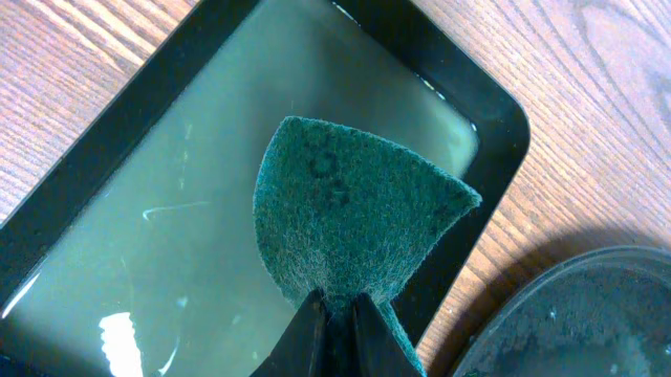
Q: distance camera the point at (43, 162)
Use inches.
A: About 6.6 inches
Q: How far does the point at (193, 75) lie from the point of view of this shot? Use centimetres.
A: About 18.3 centimetres
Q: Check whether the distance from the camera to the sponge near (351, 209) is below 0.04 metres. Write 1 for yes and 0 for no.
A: 0
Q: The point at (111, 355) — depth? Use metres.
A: About 0.172 metres
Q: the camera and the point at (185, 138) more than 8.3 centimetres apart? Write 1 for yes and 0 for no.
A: 1
